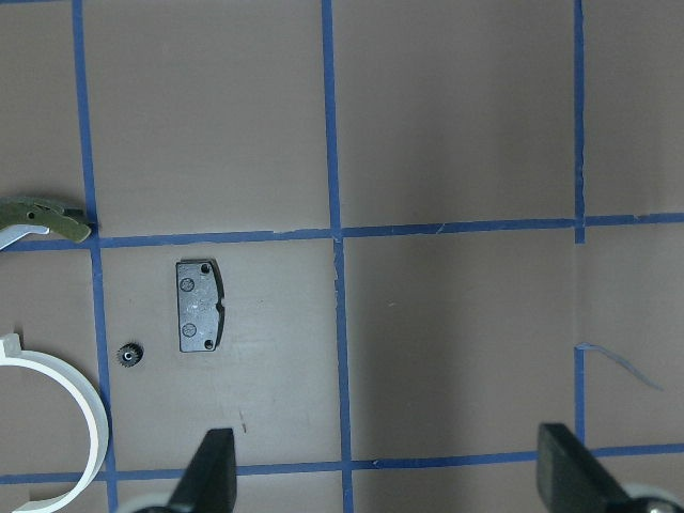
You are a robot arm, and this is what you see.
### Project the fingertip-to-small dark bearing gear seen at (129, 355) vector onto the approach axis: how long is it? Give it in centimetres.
32.6 cm.

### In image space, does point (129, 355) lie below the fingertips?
No.

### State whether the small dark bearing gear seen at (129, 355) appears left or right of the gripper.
Left.

